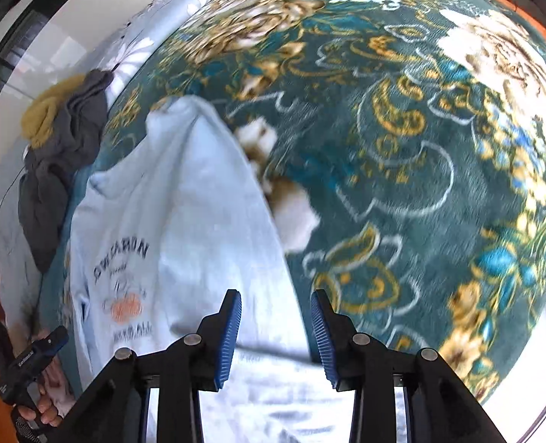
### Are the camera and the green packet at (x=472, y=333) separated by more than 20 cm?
not in the image

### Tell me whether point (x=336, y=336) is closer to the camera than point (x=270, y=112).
yes

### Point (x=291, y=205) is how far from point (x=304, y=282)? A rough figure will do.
6 cm

